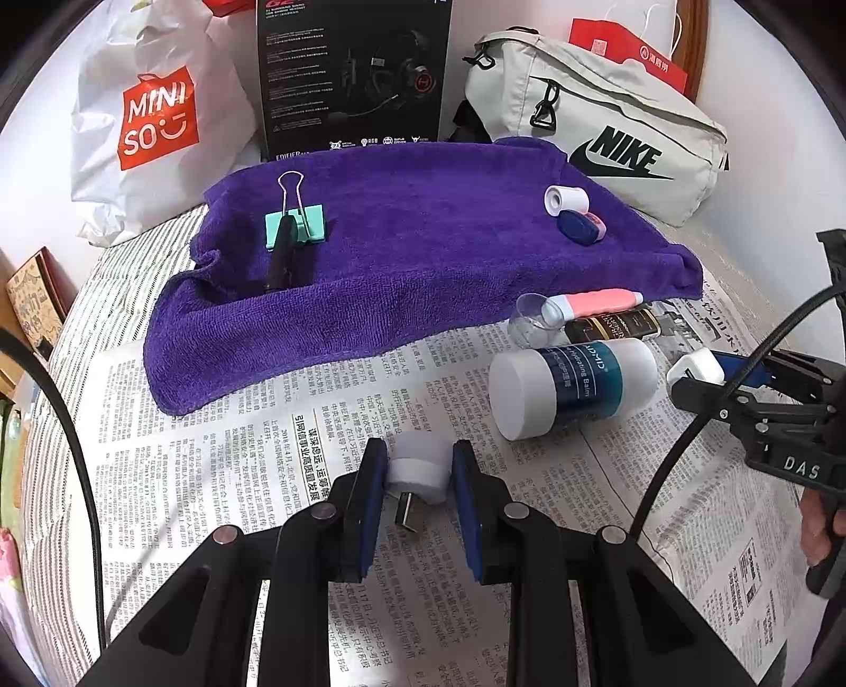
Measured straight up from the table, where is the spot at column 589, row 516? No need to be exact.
~0cm
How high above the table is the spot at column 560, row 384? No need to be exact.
~3cm
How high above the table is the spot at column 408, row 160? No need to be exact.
~3cm
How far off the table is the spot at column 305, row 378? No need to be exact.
~0cm
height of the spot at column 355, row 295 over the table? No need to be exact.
~3cm
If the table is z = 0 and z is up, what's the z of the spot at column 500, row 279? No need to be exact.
~3cm
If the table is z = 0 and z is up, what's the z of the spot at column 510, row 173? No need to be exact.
~2cm
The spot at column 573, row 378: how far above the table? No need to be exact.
~3cm
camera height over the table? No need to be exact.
~12cm
